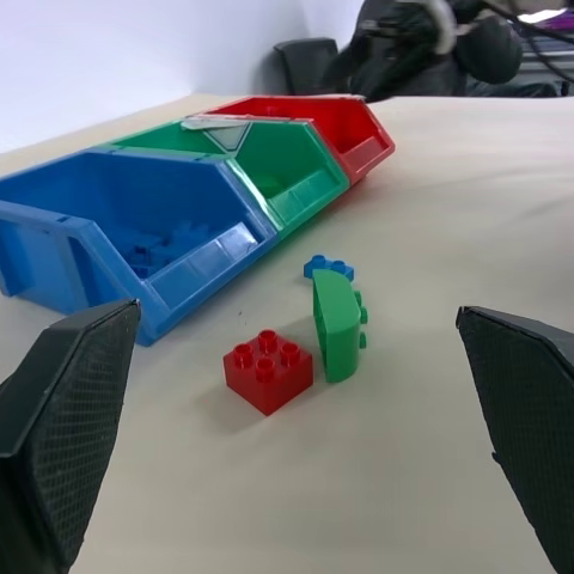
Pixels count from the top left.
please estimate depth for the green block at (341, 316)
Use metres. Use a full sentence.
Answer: The camera is separated from the green block at (341, 316) by 0.229 metres.
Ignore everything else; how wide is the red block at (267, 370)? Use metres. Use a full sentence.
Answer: A grasp on the red block at (267, 370) requires a jaw opening of about 0.038 metres.
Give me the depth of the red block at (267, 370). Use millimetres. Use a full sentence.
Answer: The red block at (267, 370) appears at a camera distance of 210 millimetres.
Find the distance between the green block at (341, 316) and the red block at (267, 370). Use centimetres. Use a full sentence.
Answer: The Euclidean distance from the green block at (341, 316) to the red block at (267, 370) measures 4.7 centimetres.
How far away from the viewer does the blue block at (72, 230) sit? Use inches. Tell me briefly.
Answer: The blue block at (72, 230) sits 9.4 inches from the camera.
